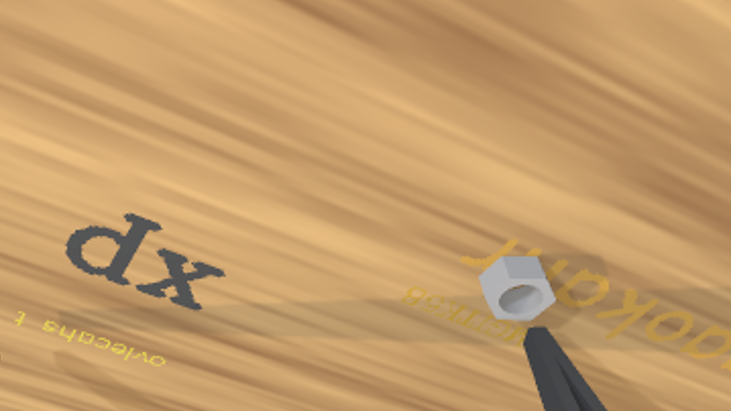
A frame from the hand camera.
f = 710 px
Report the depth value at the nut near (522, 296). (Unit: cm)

It's 12.3 cm away.

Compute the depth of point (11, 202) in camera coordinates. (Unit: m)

Estimated at 0.102 m.

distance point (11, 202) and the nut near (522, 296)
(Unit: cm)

I'd say 8.3 cm.

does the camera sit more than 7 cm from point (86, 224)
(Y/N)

Y.

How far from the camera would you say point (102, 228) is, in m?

Looks like 0.107 m.

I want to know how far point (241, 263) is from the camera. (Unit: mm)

That's 115 mm.

